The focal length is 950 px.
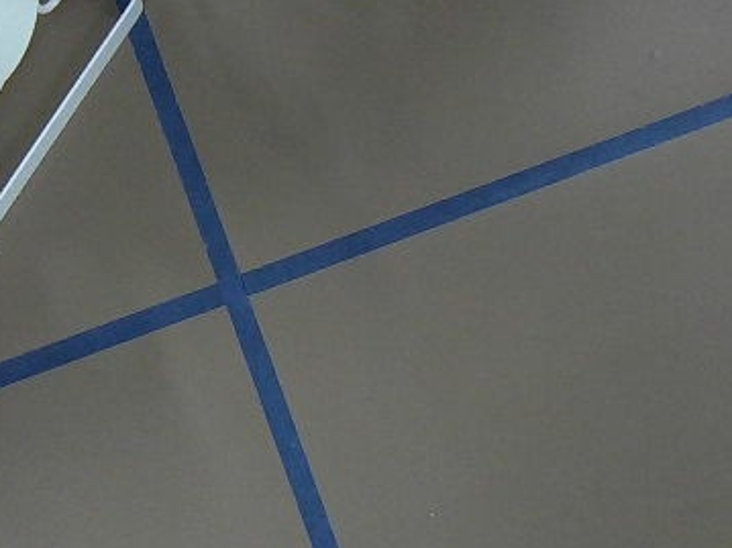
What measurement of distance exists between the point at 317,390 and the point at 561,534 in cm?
11.8

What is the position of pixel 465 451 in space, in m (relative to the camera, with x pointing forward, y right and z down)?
(0.397, 0.042, 0.074)

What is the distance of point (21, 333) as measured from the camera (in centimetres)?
39.3

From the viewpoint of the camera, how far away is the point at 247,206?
1.311 ft

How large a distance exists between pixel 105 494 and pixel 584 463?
0.647ft

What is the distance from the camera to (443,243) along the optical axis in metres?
0.402

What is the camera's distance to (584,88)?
1.338 ft

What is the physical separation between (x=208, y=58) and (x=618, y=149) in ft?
0.593

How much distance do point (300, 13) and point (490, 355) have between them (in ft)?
0.549

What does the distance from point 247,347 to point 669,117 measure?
0.207 m

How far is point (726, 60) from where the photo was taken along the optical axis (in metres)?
0.411

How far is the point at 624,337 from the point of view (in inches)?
15.85

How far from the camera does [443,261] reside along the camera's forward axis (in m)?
0.401

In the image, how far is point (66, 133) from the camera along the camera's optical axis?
39.8cm

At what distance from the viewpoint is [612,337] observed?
1.320 feet

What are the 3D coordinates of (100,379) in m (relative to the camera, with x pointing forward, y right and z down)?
(0.393, -0.109, 0.043)

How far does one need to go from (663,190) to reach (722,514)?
13.8 centimetres

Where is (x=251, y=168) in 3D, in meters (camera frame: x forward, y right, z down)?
(0.400, -0.048, -0.045)
